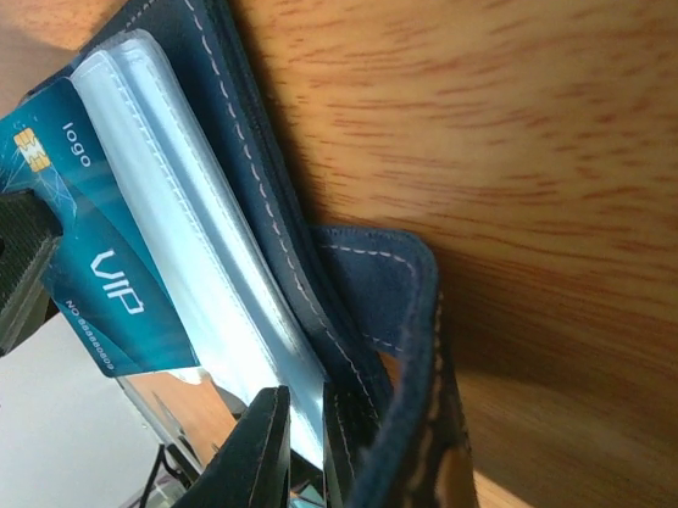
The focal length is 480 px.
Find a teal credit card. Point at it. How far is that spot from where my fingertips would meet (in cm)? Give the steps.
Where the fingertips would meet: at (306, 411), depth ≈ 9.5 cm
Teal credit card: at (103, 280), depth ≈ 13.6 cm
Ahead = object depth - fingertip depth = 13.6 - 9.5 = 4.1 cm
Right of the fingertips ≈ -5.8 cm
Down from the fingertips ≈ -2.3 cm
Straight-line distance = √(ahead² + right² + down²) = √(4.1² + (-5.8)² + (-2.3)²) = 7.5 cm
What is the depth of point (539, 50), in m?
0.036
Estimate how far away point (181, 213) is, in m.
0.088
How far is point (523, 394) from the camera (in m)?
0.059
